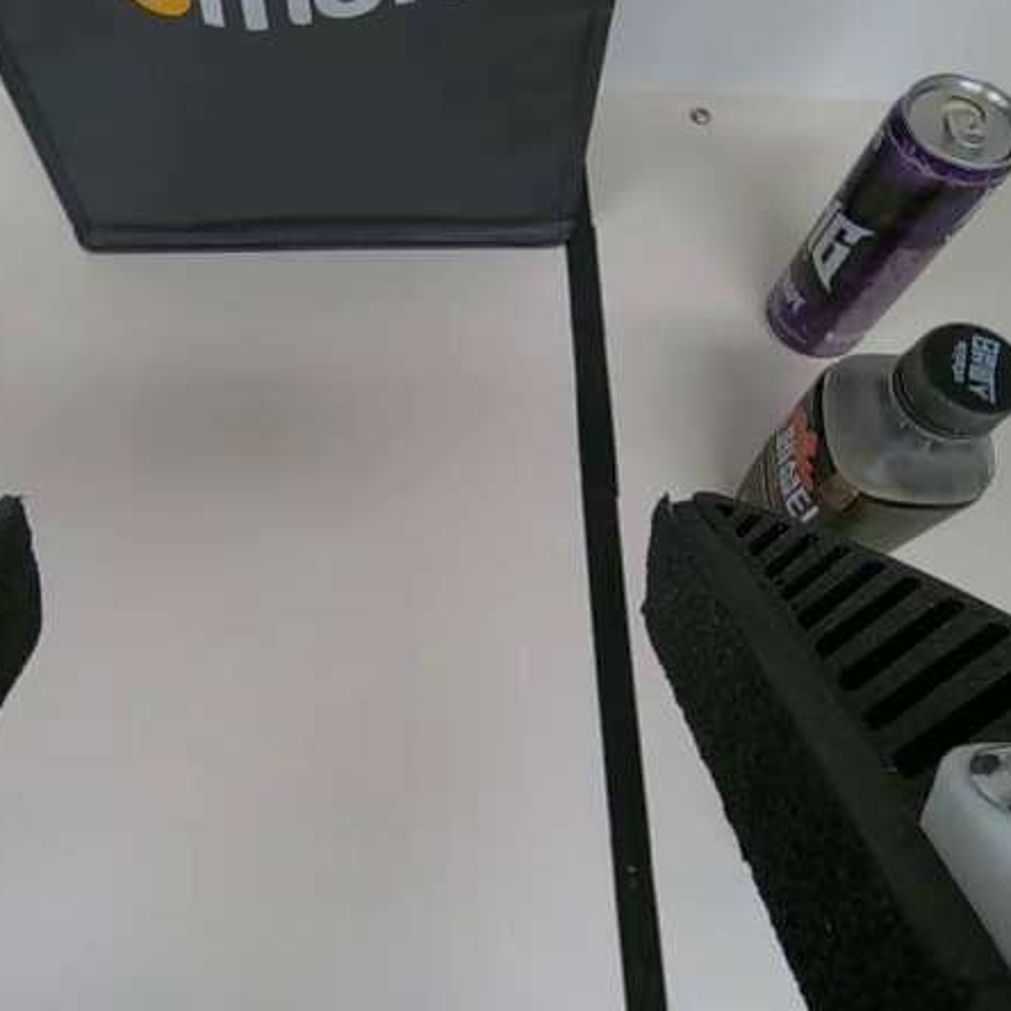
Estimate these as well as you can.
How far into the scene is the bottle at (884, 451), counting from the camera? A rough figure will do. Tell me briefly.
About 34 centimeters from the camera.

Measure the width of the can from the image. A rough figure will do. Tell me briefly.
5 centimeters or so.

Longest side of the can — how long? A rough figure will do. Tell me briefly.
Maybe 16 centimeters.

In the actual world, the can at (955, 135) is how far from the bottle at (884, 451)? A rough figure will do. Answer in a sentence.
That's roughly 15 centimeters.

